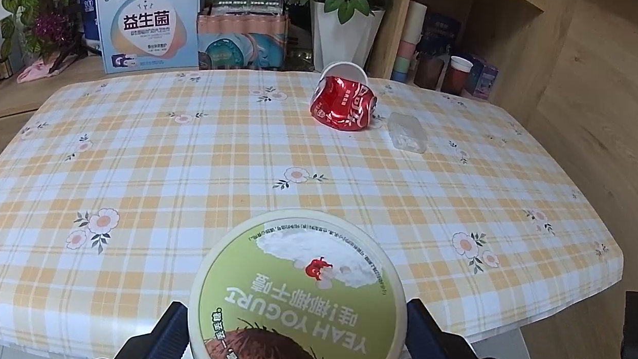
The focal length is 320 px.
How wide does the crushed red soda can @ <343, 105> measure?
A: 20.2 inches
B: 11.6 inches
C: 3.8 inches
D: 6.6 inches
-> C: 3.8 inches
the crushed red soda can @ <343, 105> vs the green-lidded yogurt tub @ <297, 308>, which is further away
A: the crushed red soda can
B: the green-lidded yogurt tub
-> A: the crushed red soda can
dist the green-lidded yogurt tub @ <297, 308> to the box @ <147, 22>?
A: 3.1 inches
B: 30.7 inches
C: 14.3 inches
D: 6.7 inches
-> B: 30.7 inches
